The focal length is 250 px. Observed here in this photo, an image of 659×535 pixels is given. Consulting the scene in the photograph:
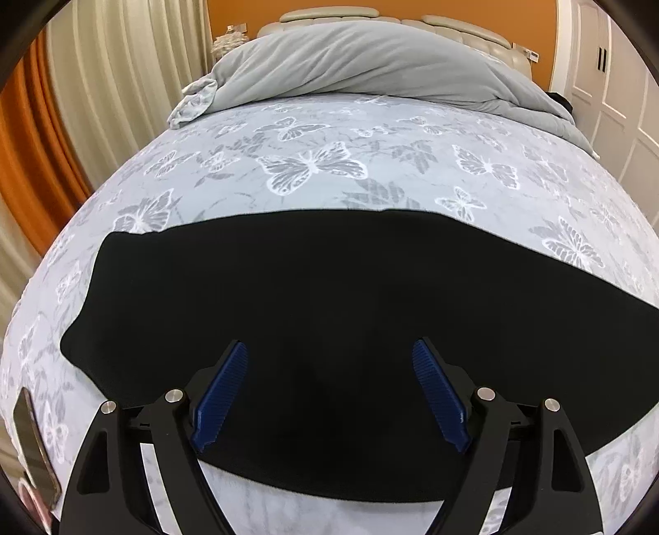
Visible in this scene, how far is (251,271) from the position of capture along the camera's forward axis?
0.20 meters

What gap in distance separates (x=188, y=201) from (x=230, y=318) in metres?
0.22

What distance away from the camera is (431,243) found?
0.20m

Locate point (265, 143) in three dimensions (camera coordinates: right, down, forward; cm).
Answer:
(-11.7, -24.0, 40.5)

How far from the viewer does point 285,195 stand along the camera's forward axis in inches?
11.42

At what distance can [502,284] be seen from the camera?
0.595 ft

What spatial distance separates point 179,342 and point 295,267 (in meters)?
0.11

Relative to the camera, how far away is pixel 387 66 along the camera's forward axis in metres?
0.54

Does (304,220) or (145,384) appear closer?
(145,384)

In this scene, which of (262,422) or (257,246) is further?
(257,246)

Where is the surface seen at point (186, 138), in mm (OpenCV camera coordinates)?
(-365, -352, 502)

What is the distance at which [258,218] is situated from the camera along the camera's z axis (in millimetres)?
231

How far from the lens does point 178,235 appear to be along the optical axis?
22.7 centimetres

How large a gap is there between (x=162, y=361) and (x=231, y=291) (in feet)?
0.26

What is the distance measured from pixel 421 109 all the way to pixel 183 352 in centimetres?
73.5

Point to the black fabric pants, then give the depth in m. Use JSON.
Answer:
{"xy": [350, 309], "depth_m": 0.175}

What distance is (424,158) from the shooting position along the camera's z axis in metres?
0.35
